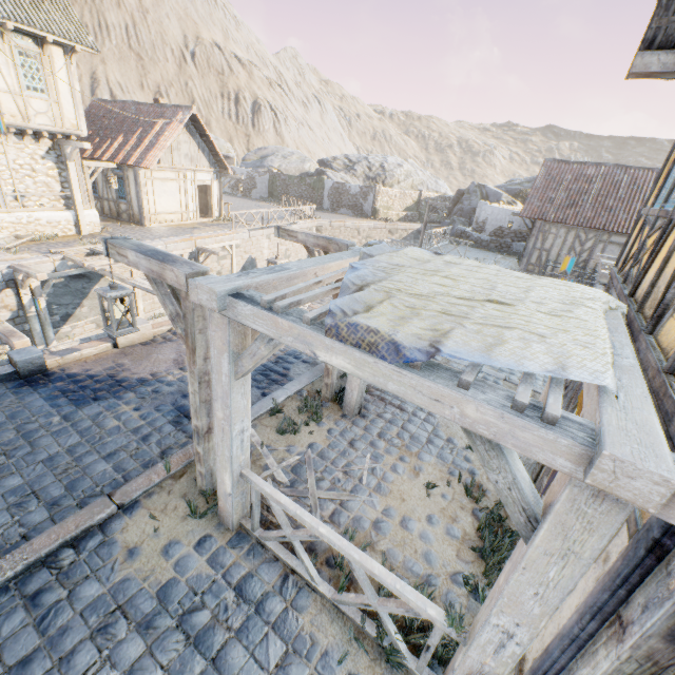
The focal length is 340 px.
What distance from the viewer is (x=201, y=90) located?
5891cm

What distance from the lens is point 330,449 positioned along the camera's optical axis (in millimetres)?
5371

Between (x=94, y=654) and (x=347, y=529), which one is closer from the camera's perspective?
(x=94, y=654)

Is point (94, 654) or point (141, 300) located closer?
point (94, 654)

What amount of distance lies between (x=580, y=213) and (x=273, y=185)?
98.9ft

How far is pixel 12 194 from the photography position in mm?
12969

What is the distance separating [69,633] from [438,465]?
4.67 m

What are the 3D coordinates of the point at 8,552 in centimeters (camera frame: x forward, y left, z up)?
(353, 344, -225)

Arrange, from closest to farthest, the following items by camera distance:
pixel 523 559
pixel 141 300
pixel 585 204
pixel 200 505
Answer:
pixel 523 559 → pixel 200 505 → pixel 141 300 → pixel 585 204

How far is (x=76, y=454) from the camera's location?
4.72 m

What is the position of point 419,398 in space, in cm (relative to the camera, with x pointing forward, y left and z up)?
(198, -48, -36)

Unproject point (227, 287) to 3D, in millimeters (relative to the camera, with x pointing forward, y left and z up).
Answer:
(2678, 874, 397)

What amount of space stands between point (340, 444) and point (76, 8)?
82421 millimetres

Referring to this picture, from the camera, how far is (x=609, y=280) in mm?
5609

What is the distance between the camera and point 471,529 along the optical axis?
4410mm

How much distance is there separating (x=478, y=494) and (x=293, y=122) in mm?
77442

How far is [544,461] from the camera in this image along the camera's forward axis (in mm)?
1686

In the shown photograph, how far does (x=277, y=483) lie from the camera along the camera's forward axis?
469 centimetres

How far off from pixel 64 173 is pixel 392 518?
18376 millimetres

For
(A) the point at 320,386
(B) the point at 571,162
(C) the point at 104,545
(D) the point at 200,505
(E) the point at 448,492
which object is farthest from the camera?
(B) the point at 571,162

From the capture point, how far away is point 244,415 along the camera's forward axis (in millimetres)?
3414

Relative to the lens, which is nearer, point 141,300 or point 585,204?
point 141,300

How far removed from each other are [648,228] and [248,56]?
97.6 m
